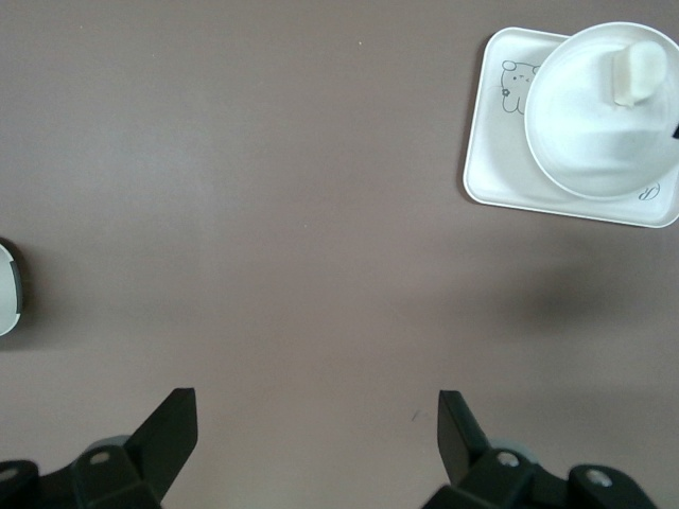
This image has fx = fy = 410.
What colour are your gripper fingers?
Black

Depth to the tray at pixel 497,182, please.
about 0.545 m

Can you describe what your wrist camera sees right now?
I'm looking down at a plain grey-brown surface that is mostly empty. At the top right, a white rectangular tray with a cartoon animal drawing has a round white lid-like or dish-like object on it, and part of another rounded white object shows at the left edge. My two black gripper fingers are at the bottom of the view.

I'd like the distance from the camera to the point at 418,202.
about 0.549 m

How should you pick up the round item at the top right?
Grip the raised white piece on it gently and lift straight up.

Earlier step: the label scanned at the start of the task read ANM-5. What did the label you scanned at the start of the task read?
ANM-5

